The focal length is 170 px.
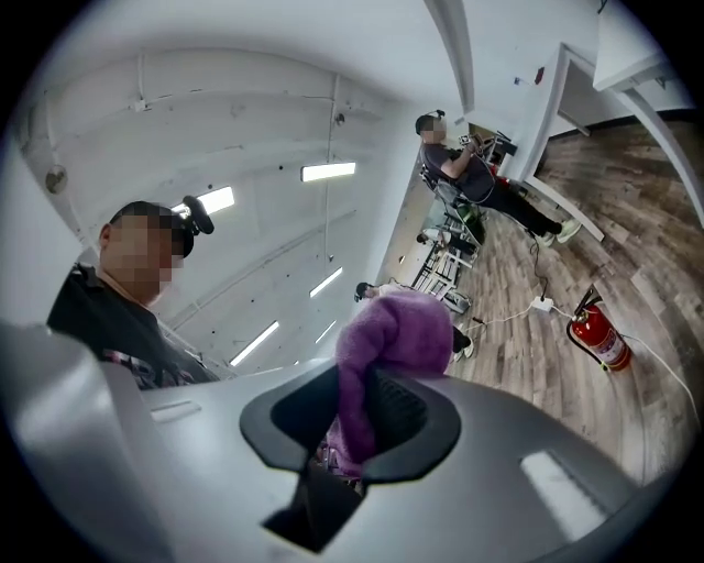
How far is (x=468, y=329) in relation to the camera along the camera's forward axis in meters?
2.003

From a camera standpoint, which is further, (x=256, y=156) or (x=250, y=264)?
(x=250, y=264)

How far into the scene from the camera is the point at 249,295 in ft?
9.797

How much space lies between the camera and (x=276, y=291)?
3669 mm

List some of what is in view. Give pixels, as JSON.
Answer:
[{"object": "fire extinguisher", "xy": [596, 329]}]

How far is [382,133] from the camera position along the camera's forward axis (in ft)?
9.722

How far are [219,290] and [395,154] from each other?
431.5 cm

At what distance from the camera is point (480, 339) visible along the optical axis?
1.572 m

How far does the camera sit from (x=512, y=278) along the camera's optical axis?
5.001 ft

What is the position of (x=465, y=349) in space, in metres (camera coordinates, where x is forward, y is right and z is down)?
(1.734, 1.337, 0.885)

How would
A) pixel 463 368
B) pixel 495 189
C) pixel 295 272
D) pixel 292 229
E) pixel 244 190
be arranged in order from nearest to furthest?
pixel 495 189
pixel 463 368
pixel 244 190
pixel 292 229
pixel 295 272

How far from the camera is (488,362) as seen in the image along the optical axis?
1.187m

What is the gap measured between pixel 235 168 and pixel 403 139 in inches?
124.17

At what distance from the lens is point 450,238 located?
3479 mm

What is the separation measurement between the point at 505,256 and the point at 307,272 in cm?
419.5

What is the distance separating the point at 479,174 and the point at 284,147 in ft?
7.900

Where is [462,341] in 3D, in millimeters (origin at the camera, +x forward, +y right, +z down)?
(1753, 1287, 785)

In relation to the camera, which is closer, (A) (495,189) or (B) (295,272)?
(A) (495,189)
